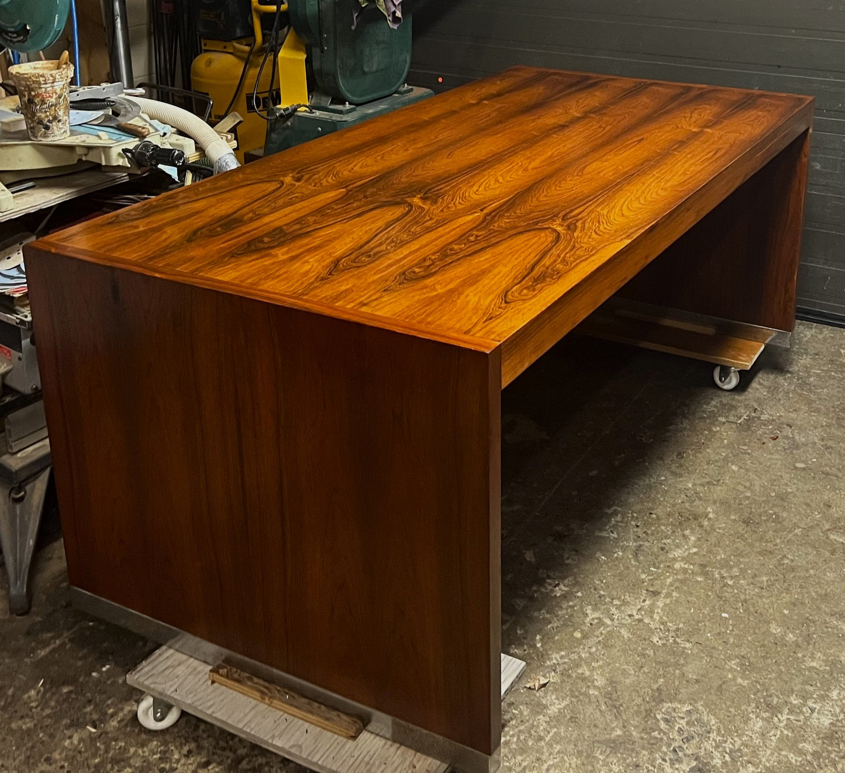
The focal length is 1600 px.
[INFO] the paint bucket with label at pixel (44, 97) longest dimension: 15 centimeters.
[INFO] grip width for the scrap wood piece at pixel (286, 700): 4 centimeters.
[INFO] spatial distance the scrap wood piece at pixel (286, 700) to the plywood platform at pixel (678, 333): 178 centimeters.
